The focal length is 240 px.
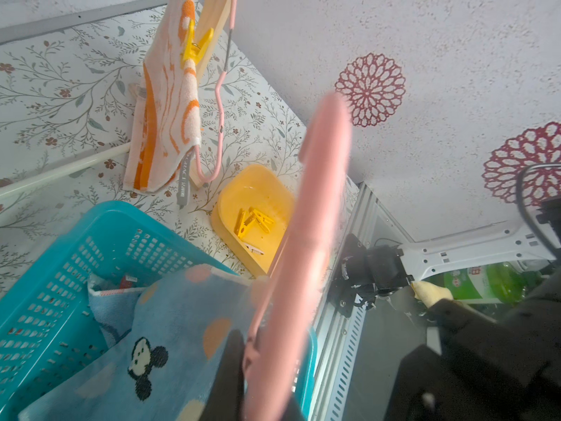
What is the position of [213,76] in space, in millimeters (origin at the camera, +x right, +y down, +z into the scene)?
(-166, -306, 557)

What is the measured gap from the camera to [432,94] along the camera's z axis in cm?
59.2

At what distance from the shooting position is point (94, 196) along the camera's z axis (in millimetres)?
323

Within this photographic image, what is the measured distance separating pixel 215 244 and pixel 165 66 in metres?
0.265

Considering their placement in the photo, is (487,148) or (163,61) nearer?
(163,61)

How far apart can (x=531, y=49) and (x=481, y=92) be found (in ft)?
0.277

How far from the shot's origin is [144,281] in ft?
1.068

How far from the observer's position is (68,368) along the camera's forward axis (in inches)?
9.99

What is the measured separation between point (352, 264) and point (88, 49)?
2.148 ft

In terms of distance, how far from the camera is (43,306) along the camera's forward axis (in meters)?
0.218

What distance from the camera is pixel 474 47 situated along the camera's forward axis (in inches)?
20.43

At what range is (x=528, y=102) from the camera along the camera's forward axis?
53.8 cm

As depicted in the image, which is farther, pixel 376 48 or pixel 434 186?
pixel 434 186

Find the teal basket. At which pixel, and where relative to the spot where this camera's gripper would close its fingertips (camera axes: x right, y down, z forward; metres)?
(45,292), offset (-0.226, 0.028, 0.118)

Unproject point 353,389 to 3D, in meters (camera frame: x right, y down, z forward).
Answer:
(0.144, 0.337, 0.494)

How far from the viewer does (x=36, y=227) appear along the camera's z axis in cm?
27.5

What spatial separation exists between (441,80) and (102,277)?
0.754m

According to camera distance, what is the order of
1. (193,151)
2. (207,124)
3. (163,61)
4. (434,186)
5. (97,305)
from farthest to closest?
1. (434,186)
2. (207,124)
3. (163,61)
4. (97,305)
5. (193,151)
